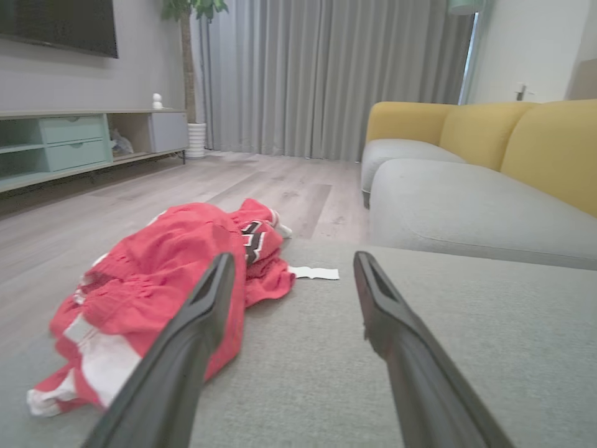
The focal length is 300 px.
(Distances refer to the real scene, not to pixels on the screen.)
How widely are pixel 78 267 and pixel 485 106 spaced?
2.338 metres

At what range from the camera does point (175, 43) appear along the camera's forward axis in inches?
124.31

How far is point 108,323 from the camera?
21.3cm

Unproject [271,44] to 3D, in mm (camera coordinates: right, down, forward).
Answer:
(-308, -2046, 3521)

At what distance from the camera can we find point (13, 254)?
3.739 feet

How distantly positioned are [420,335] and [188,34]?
11.903 feet

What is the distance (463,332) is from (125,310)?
293 millimetres

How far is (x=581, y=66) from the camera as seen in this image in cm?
149.7

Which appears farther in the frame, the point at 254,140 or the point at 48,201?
the point at 254,140

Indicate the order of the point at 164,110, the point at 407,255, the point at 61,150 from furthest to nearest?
the point at 164,110 > the point at 61,150 > the point at 407,255

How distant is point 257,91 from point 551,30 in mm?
2793

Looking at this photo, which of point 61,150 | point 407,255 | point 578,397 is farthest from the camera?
point 61,150

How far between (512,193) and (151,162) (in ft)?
9.807

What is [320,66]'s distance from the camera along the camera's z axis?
3.508 m

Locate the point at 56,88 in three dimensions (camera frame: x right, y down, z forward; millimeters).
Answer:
(-1607, -903, 1972)

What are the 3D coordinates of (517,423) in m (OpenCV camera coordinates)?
(0.151, 0.137, 0.199)

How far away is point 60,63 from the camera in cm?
197.9

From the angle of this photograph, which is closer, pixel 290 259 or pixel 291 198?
pixel 290 259

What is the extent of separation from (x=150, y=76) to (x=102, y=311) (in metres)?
3.264

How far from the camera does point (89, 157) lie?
1886mm

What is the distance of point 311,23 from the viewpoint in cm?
339.2

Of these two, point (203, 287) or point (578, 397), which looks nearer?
point (203, 287)

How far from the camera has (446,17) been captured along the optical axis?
3.167m
